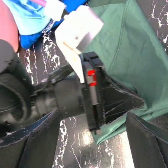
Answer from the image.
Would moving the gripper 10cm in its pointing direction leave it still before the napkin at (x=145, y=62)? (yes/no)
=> Yes
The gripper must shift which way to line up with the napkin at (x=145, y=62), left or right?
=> Right for the napkin at (x=145, y=62).
